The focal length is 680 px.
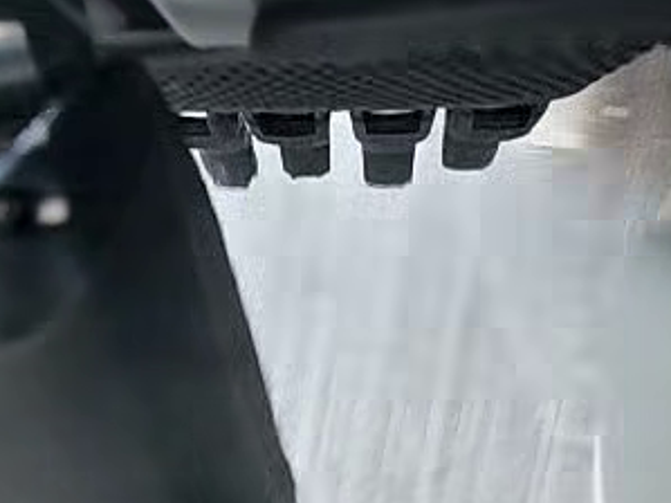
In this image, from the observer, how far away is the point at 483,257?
2.253 feet

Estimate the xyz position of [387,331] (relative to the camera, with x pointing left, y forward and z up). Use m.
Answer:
(-0.055, 0.732, -0.087)

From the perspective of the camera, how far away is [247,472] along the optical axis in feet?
0.209

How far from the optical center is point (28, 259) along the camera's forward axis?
4.9 cm

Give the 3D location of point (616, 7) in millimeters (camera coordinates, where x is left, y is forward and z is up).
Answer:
(-24, 59, 21)

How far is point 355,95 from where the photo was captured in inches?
3.39

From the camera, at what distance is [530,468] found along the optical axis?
63.3 cm

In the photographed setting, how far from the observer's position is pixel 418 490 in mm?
688

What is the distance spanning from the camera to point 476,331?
26.72 inches

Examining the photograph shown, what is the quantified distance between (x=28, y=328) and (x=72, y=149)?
0.045 feet

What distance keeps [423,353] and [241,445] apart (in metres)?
0.659

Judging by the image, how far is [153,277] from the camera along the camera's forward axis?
0.055 meters

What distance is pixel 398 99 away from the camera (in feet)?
0.290

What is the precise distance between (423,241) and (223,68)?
66.1 cm

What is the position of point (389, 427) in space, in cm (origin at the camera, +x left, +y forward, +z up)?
(-5.7, 71.5, -19.0)

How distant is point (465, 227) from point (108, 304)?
26.23 inches

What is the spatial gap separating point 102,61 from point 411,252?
0.679 meters
